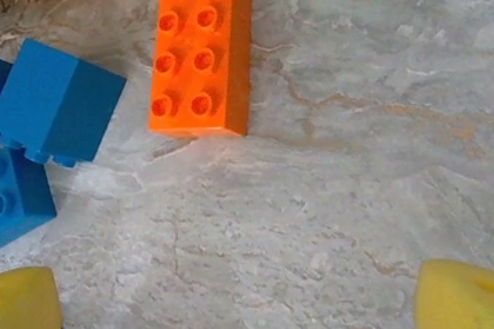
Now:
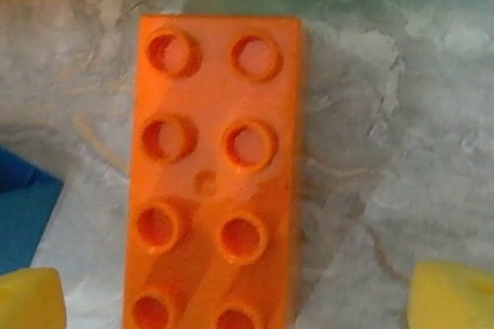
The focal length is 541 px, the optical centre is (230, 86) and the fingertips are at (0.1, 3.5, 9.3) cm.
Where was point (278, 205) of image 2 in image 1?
[222, 44]
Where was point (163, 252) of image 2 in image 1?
[167, 76]
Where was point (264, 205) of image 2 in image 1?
[215, 44]
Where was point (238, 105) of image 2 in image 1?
[202, 0]
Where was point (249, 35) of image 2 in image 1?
out of view
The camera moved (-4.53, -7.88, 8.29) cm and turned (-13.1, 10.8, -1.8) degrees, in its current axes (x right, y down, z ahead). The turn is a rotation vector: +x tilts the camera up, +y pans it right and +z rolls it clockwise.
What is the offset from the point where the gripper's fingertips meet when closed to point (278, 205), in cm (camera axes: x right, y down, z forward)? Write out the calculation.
Match in image 1: (222, 44)
Lens distortion: small
Without the rotation = (222, 44) rotated by (13.1, -10.8, 1.8) degrees = (119, -90)
Disparity in y = -90 − 205 = -295 px
Pixels from centre = -90 − 86 = -176 px
Depth = (focal length × move down − pixels from centre × move ahead) ÷ disparity = (541 × (-7.88) − (-176) × 8.29) ÷ (-295) = (-4263.08 − (-1459.04)) ÷ (-295) = -2804.04 ÷ (-295) = 9.5 cm
Right of the camera = (x − centre x) × depth ÷ focal length = (278 − 230) × 9.5 ÷ 541 = 0.8 cm
Down from the camera = (y − centre y) × depth ÷ focal length = (205 − 86) × 9.5 ÷ 541 = 2.1 cm
Offset = (right, down, depth) − fingertips = (0.8, 2.1, 9.5) − (0.1, 3.5, 9.3) = (0.7, -1.4, 0.2) cm
Between the fingers? maybe
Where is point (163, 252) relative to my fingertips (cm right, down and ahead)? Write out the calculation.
Match in image 1: (167, 76)
Lens distortion: small
Without the rotation = (167, 76) rotated by (13.1, -10.8, 1.8) degrees = (58, -58)
Disparity in y = -58 − 252 = -310 px
Pixels from centre = -58 − 86 = -144 px
Depth = (focal length × move down − pixels from centre × move ahead) ÷ disparity = (541 × (-7.88) − (-144) × 8.29) ÷ (-310) = (-4263.08 − (-1193.76)) ÷ (-310) = -3069.32 ÷ (-310) = 9.9 cm
Right of the camera = (x − centre x) × depth ÷ focal length = (163 − 230) × 9.9 ÷ 541 = -1.2 cm
Down from the camera = (y − centre y) × depth ÷ focal length = (252 − 86) × 9.9 ÷ 541 = 3.0 cm
Offset = (right, down, depth) − fingertips = (-1.2, 3.0, 9.9) − (0.1, 3.5, 9.3) = (-1.3, -0.5, 0.6) cm
Between the fingers? maybe
